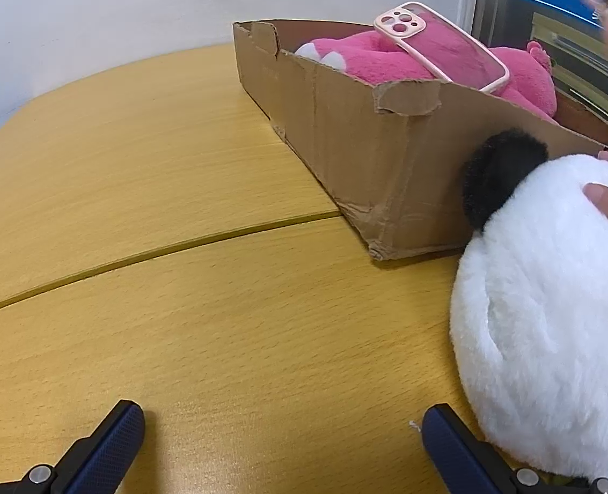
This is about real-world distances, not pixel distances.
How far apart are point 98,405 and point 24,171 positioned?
1.078ft

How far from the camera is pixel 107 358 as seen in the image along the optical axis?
0.13 meters

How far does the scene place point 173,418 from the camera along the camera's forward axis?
0.12 meters

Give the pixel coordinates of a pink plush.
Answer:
(365, 57)

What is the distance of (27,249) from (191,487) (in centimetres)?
20.5

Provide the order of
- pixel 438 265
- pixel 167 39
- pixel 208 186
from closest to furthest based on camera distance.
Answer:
pixel 438 265, pixel 208 186, pixel 167 39

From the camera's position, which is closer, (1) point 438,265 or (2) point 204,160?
(1) point 438,265

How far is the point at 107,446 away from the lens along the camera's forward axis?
72mm

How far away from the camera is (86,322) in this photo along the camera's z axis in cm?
14.5

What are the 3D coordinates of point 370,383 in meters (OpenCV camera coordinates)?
(0.030, 0.058, 0.133)

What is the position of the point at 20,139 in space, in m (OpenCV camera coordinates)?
(-0.439, -0.202, 0.368)

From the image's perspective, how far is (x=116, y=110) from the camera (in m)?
0.39

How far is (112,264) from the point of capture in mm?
173

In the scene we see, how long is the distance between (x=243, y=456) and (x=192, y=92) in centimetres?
45.2

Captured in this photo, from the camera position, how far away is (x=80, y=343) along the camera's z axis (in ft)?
0.45

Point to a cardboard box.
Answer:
[365, 151]

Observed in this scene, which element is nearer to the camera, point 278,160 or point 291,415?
point 291,415

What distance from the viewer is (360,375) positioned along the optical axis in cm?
13.6

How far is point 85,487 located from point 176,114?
38.0 cm

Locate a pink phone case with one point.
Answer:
(445, 45)
